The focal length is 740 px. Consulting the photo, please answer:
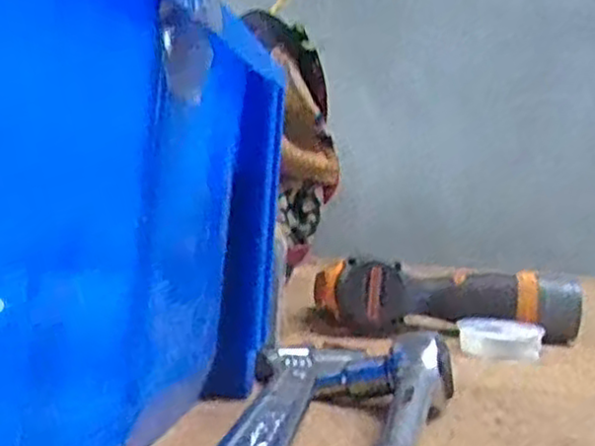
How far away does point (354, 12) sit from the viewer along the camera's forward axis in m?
1.419

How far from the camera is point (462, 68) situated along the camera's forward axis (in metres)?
1.306

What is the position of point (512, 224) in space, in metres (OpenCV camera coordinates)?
(0.505, 0.003, 1.733)

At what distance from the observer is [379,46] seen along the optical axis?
1.423 meters

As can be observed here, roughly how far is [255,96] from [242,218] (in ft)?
0.198

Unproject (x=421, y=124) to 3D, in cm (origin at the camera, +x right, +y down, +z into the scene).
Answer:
(24.3, -19.2, 144.9)

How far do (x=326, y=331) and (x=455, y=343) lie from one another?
0.325ft

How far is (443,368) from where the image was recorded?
1.183ft

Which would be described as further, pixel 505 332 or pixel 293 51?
pixel 293 51

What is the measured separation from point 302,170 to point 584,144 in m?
0.911

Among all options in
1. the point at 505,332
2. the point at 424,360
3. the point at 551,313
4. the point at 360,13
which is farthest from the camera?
the point at 360,13

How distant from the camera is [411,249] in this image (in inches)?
63.52

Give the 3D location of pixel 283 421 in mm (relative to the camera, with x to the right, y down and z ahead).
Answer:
(-6, 84, 313)

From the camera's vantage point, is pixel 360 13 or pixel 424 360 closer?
pixel 424 360

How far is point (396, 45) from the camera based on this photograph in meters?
1.388

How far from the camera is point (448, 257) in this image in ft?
5.239

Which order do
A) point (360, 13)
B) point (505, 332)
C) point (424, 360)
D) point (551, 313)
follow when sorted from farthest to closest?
point (360, 13) > point (551, 313) > point (505, 332) > point (424, 360)

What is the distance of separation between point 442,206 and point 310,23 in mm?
455

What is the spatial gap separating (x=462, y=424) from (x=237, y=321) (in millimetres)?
121

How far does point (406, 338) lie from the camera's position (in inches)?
14.87

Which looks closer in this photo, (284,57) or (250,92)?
(250,92)

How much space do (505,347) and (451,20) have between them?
88.6 centimetres

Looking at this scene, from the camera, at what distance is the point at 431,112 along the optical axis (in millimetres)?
1420
